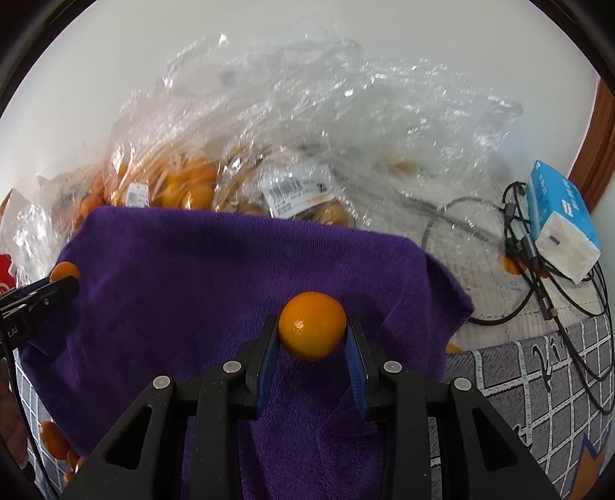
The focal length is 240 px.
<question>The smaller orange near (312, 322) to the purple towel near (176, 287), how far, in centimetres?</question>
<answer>Roughly 12.0 cm.</answer>
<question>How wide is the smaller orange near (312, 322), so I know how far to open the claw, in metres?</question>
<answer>0.030 m or so.</answer>
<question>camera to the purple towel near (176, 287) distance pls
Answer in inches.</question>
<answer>Estimated at 6.3 in.</answer>
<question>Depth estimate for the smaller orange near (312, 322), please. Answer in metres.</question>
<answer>Looks like 0.100 m.</answer>
